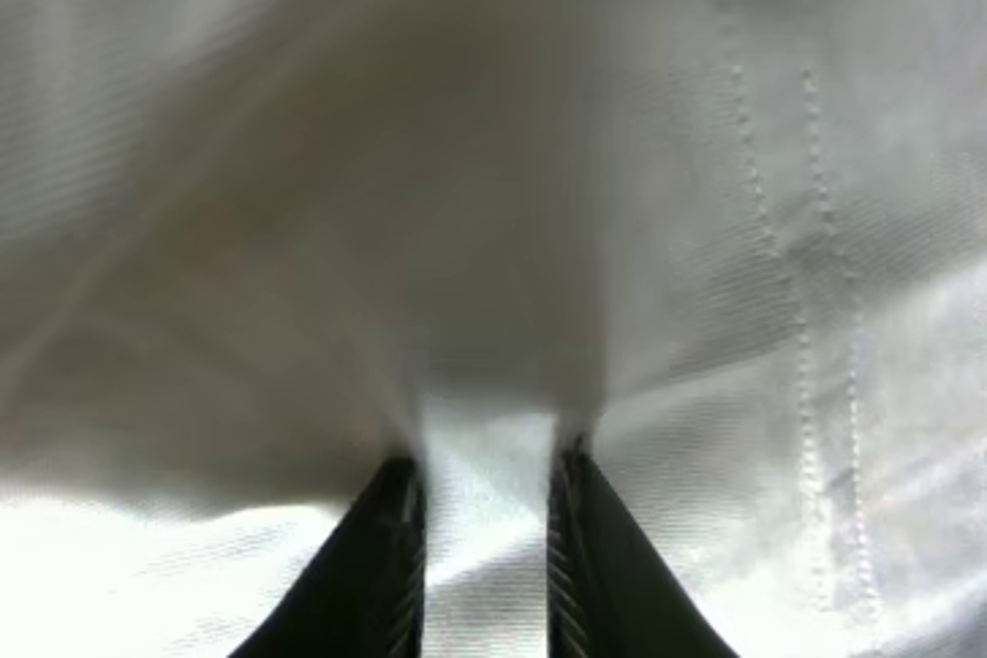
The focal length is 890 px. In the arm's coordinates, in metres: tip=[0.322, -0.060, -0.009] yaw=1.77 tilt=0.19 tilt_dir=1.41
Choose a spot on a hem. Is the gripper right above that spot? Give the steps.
Hem: pixel (819, 395)
Spot straight below the gripper: (479, 501)
Offset right in the image ≈ 0.037 m
Offset up in the image ≈ 0.012 m
Image right, in the arm's axes = (cos(yaw), sin(yaw)) = (cos(1.77), sin(1.77)) = (-0.198, 0.980)
Image up, in the arm's axes = (-sin(yaw), cos(yaw)) = (-0.980, -0.198)
Move = offset right · image right + offset up · image up = 0.037 · (-0.198, 0.980) + 0.012 · (-0.980, -0.198) = (-0.019, 0.034) m
Target = tip + move = (0.322, -0.060) + (-0.019, 0.034) = (0.303, -0.026) m
Distance to move = √((-0.019)² + 0.034²) = 0.039 m
Lined up (within 0.02 m)? 0.039 ≥ 0.02, so no
